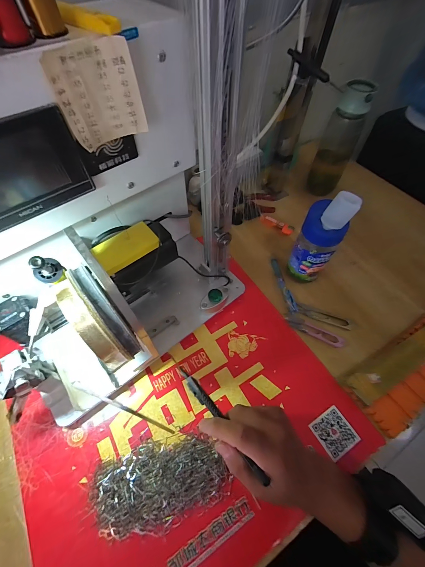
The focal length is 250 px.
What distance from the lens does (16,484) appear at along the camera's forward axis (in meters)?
0.323

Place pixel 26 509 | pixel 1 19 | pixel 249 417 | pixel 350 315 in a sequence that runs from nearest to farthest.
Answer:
pixel 1 19, pixel 249 417, pixel 26 509, pixel 350 315

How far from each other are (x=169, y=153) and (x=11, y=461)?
45.7 cm

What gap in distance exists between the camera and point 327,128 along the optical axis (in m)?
0.527

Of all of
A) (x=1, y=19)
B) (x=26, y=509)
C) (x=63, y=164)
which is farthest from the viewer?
(x=26, y=509)

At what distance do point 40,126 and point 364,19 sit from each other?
0.749 meters

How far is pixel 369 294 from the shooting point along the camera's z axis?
0.480 m

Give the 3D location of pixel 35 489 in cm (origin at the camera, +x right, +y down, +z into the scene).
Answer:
(-22.5, 26.2, 32.2)

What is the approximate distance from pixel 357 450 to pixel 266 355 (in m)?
0.171

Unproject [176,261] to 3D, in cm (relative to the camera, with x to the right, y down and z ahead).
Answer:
(-6.8, -4.2, 47.8)

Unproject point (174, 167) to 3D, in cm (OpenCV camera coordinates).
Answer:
(-5.3, -15.9, 34.5)

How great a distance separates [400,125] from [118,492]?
3.644 feet

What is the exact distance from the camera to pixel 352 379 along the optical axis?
37.5 cm

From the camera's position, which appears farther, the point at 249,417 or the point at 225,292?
the point at 225,292

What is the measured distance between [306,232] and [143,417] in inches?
14.59

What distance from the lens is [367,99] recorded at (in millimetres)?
445

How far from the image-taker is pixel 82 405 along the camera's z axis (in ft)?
1.157

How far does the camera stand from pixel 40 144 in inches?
8.97

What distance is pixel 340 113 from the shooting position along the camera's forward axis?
19.50 inches

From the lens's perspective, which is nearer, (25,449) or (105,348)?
(105,348)

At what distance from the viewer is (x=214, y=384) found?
15.34 inches

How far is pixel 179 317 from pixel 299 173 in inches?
18.01

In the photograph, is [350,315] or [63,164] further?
[350,315]
